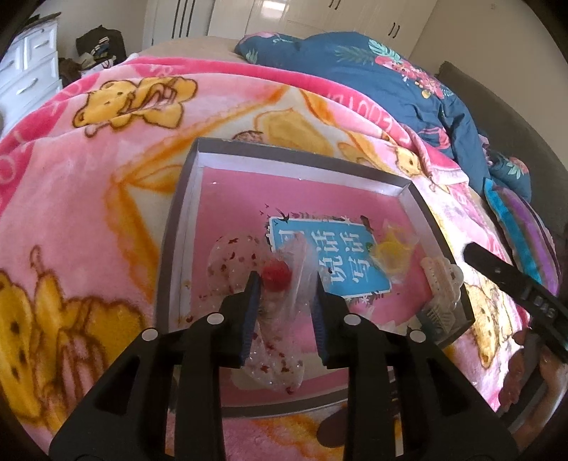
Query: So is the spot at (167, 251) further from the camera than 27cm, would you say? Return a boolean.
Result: false
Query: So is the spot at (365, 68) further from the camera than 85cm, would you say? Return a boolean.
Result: false
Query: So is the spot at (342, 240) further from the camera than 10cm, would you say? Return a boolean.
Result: true
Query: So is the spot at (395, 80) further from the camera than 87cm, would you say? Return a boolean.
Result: false
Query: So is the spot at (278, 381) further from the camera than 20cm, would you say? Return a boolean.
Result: false
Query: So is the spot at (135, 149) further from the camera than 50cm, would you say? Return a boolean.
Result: false
